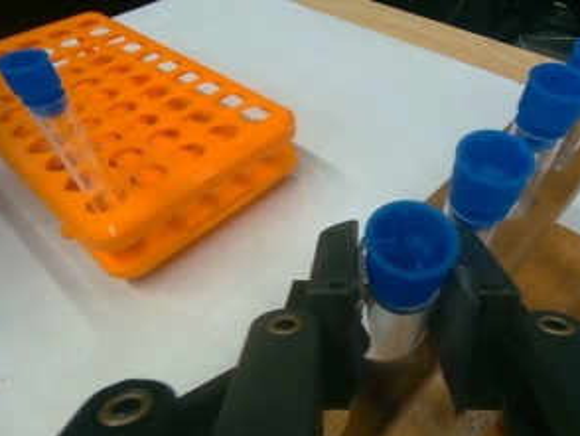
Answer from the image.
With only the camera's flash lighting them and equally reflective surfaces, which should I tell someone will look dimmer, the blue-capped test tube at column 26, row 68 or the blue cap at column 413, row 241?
the blue-capped test tube
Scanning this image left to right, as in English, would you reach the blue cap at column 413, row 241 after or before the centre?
after
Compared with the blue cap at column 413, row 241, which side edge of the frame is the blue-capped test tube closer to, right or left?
left
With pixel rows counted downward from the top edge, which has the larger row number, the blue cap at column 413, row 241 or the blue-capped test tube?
the blue cap
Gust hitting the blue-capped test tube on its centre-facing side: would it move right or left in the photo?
left
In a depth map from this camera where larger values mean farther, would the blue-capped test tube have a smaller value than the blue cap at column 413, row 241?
no
